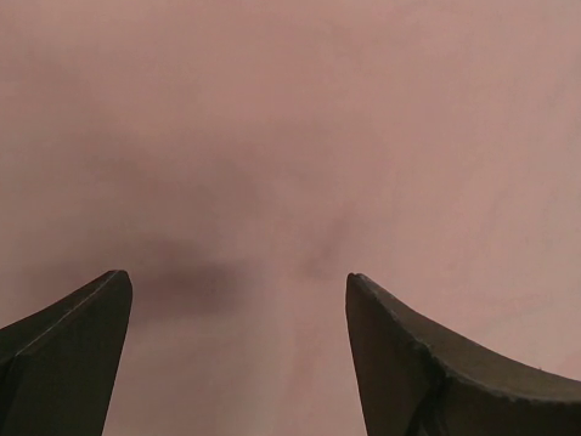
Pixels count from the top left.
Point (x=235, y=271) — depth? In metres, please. 0.20 metres.
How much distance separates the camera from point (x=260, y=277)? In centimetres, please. 21 centimetres.
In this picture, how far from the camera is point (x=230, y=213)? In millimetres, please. 199 millimetres.
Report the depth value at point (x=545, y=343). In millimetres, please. 294 millimetres.
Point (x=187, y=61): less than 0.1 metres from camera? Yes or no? No.
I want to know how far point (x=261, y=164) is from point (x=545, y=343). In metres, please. 0.21 metres.
